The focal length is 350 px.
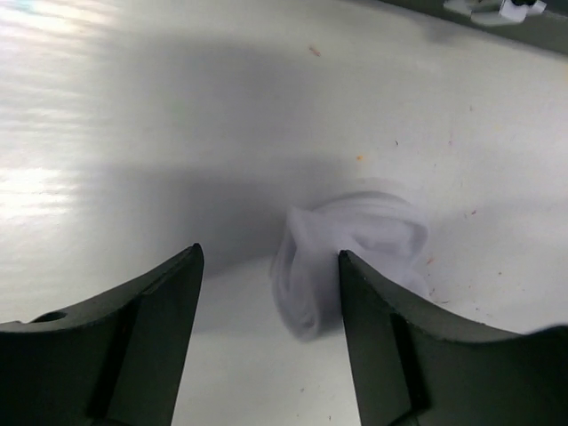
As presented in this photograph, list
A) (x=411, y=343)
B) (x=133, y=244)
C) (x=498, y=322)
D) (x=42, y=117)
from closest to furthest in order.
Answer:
(x=411, y=343), (x=42, y=117), (x=133, y=244), (x=498, y=322)

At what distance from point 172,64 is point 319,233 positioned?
9.2 centimetres

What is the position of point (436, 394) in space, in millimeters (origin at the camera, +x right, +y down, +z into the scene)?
(26, 31, 59)

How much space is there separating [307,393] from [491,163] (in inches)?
7.37

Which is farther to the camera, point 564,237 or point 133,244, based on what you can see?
point 564,237

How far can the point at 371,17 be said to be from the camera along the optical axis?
15.2 cm

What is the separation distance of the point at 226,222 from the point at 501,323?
0.817 ft

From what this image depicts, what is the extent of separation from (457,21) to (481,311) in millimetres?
205

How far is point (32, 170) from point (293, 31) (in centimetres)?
11.6

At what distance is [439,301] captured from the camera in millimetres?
241

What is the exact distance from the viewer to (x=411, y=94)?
0.567 feet

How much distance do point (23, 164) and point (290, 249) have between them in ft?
0.365

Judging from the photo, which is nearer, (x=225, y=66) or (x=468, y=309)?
(x=225, y=66)

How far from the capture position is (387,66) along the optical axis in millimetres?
163

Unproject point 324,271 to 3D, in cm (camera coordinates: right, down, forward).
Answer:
(1.7, 2.5, 15.0)

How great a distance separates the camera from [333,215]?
0.180 m

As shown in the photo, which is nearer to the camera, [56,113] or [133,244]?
[56,113]

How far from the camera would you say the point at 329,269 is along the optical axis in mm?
151

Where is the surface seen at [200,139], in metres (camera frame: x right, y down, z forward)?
(-0.035, -0.031, 0.146)

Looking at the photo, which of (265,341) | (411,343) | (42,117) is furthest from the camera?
(265,341)

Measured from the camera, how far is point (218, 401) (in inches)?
8.07

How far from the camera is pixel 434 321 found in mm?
75

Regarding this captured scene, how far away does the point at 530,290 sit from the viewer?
276 millimetres
